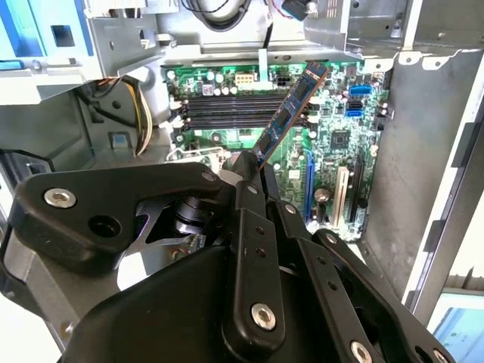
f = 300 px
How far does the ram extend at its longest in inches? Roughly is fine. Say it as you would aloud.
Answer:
two inches
